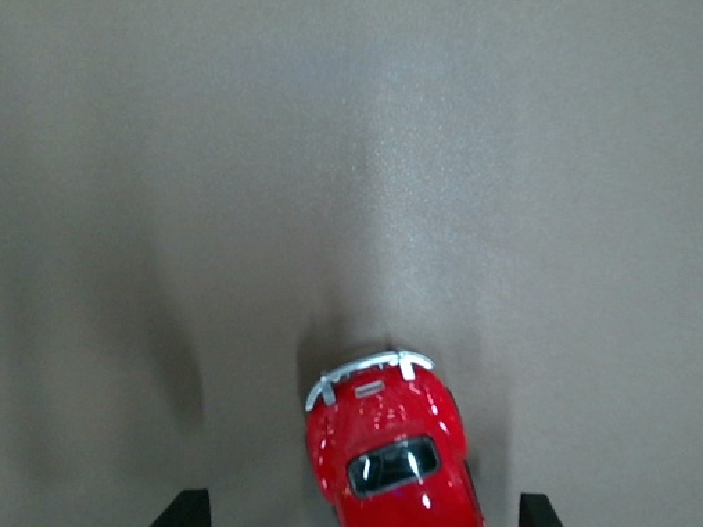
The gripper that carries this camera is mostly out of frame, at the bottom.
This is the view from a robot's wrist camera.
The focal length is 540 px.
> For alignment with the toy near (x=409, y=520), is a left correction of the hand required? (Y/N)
N
